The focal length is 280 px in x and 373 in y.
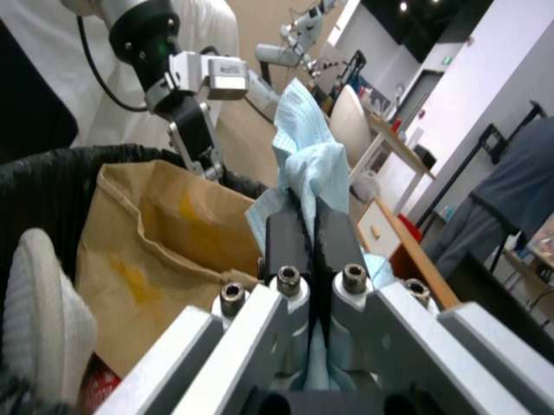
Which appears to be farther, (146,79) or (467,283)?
(467,283)

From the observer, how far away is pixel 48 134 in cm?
48.1

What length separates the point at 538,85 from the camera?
124.79 inches

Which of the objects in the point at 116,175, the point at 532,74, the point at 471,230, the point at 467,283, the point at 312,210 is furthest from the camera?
the point at 532,74

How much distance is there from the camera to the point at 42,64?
15.75 inches

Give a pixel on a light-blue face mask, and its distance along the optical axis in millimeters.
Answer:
(309,155), 131 millimeters

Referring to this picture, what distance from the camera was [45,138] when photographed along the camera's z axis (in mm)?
483

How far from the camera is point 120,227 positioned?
0.690 feet

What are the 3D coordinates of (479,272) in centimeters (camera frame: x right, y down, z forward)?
(102.7, 25.3, 142.2)

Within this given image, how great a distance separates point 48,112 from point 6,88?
61mm

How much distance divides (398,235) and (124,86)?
1.480 metres

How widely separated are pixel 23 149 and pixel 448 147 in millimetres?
3854

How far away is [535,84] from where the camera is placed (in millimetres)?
3169

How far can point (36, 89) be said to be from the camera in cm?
45.4

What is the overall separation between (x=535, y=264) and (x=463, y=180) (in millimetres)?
1359

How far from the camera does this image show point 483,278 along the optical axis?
1388mm

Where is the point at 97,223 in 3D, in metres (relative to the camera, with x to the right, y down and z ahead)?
(-0.136, 0.010, 0.210)

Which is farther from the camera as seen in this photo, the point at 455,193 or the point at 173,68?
the point at 455,193
